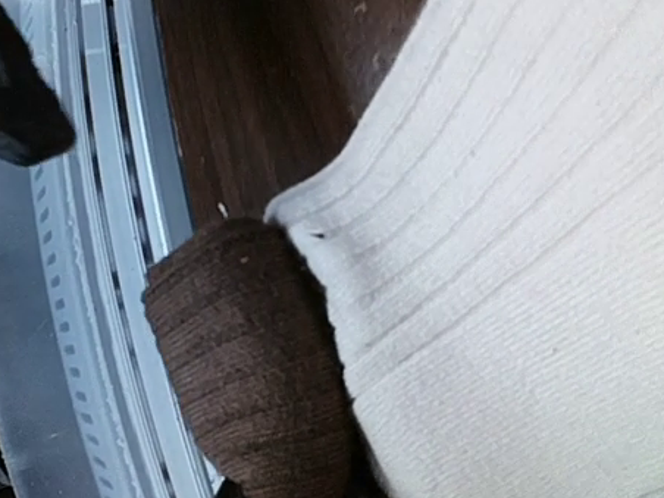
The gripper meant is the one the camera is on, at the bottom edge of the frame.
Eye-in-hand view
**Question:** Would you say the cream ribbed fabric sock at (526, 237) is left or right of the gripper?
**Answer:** right

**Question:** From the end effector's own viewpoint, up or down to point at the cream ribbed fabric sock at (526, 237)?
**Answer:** up

